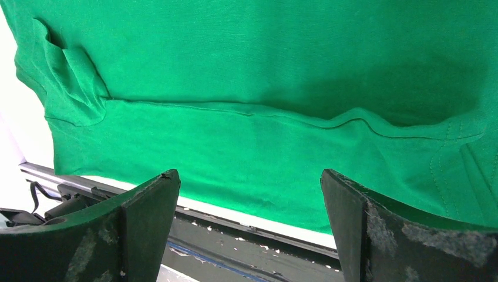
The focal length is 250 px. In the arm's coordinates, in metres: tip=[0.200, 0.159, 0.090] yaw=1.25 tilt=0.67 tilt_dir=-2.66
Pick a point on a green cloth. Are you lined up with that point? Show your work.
Green cloth: at (248, 93)
Where the gripper would land if it went straight down: (298, 130)
Offset right in the image ~ -0.050 m
Offset up in the image ~ 0.024 m
Image right, in the arm's axes = (cos(yaw), sin(yaw)) = (cos(1.25), sin(1.25)) = (0.315, 0.949)
Image up, in the arm's axes = (-sin(yaw), cos(yaw)) = (-0.949, 0.315)
Move = offset right * image right + offset up * image up = -0.050 * (0.315, 0.949) + 0.024 * (-0.949, 0.315) = (-0.039, -0.040) m
New position = tip + move = (0.200, 0.159) + (-0.039, -0.040) = (0.161, 0.119) m
Length of the move = sqrt((-0.039)**2 + (-0.040)**2) = 0.056 m
Lined up (within 0.02 m)? 0.056 >= 0.02, so no
